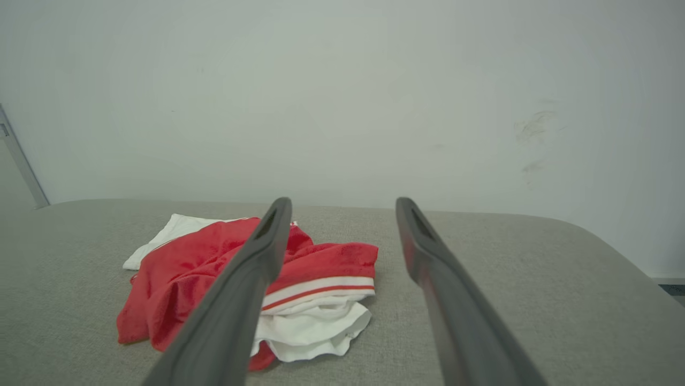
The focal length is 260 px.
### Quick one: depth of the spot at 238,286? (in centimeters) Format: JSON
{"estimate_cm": 7.1}

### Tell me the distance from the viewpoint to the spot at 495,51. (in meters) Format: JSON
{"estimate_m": 0.505}

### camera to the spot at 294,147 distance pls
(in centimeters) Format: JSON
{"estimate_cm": 64.4}

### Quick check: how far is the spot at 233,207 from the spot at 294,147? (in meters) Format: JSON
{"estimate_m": 0.222}

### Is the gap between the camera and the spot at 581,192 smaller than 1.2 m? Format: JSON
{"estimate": true}

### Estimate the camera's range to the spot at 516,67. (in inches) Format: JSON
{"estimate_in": 20.1}

